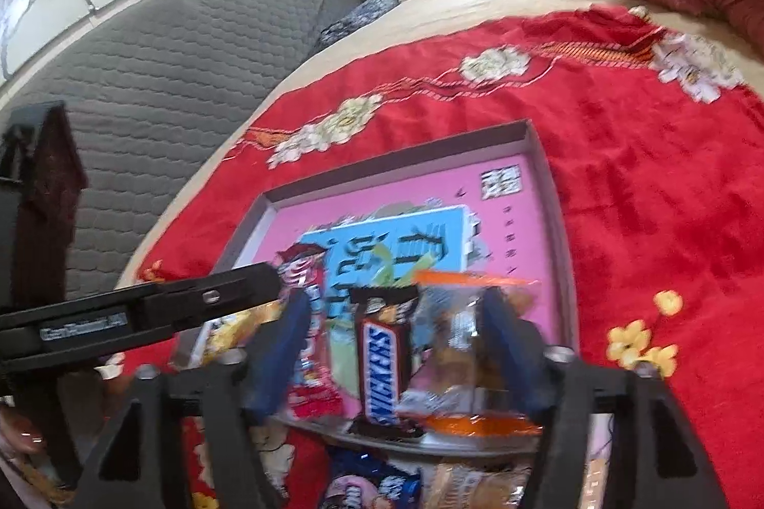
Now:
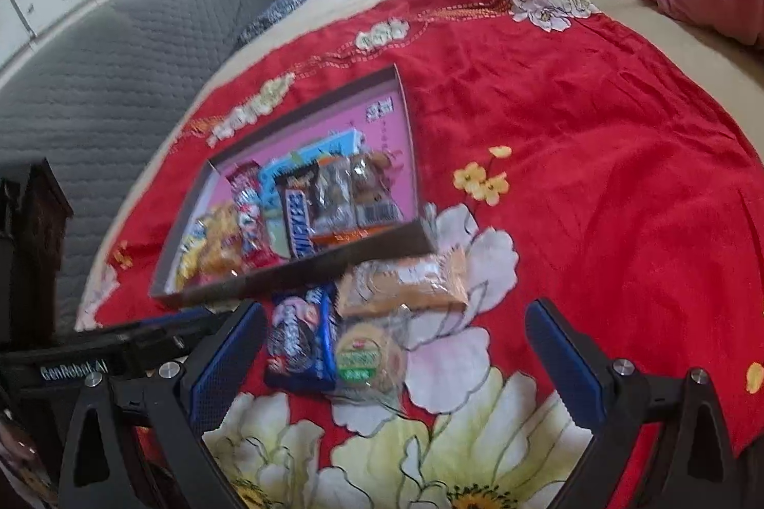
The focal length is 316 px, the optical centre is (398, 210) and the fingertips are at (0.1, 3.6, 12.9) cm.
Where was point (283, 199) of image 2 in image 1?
[358, 328]
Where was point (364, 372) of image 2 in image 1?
out of view
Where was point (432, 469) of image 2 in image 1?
out of view
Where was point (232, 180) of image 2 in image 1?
[288, 260]
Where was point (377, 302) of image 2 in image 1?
out of view
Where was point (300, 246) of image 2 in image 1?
[378, 408]
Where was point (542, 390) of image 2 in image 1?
out of view
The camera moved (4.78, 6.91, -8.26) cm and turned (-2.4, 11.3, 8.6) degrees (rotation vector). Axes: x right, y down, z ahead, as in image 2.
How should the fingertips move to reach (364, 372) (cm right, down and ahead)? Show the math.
In image 1: out of view, so can't triangulate
Depth by eye ≈ 14.5 cm
Right of the camera ≈ -1.7 cm
Down from the camera ≈ 8.3 cm
From the fingertips = (right, down, depth) - fingertips = (-1.7, 8.3, 14.5) - (0.1, 3.6, 12.9) = (-1.8, 4.7, 1.6) cm
If I closed now, would that point be between the fingertips? no
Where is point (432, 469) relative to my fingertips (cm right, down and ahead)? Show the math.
In image 1: out of view, so can't triangulate
Depth by eye ≈ 11.1 cm
Right of the camera ≈ 1.6 cm
Down from the camera ≈ 12.2 cm
From the fingertips = (right, down, depth) - fingertips = (1.6, 12.2, 11.1) - (0.1, 3.6, 12.9) = (1.5, 8.6, -1.8) cm
If I closed now, would that point be between the fingertips? no
